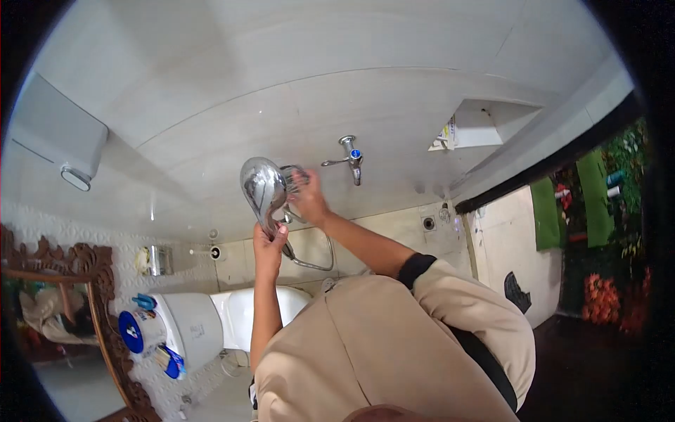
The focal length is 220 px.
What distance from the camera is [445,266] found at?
0.28 meters

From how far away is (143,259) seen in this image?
0.71 meters

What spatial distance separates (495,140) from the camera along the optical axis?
499 mm

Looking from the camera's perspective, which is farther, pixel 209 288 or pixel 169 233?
pixel 209 288

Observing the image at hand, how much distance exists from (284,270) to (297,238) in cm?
23.3

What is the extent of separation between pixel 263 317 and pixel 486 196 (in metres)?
1.31

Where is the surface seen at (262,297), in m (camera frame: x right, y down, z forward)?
(-0.121, 0.149, 0.367)

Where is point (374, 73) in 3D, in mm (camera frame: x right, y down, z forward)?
(62, -189, 236)

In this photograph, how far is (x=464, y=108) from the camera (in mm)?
551

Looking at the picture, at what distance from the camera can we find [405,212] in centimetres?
139.5

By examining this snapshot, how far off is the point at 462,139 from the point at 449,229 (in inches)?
40.09

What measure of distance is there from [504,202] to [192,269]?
2.31m

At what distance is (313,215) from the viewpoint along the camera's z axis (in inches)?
18.72

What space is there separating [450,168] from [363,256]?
1291mm

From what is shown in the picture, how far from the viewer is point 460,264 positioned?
4.219 feet

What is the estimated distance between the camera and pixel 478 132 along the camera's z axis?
1.705ft

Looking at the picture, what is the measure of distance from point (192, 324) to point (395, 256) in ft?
3.04

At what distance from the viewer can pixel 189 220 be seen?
1.16m

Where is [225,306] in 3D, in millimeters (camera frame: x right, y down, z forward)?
(-555, 489, 996)
